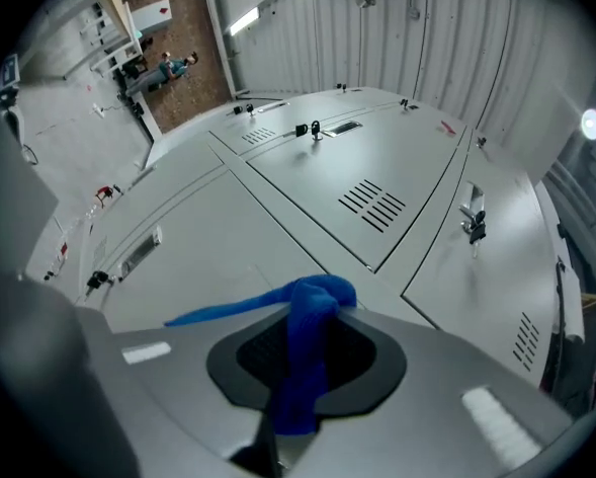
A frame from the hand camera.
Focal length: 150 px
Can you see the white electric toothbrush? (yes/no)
No

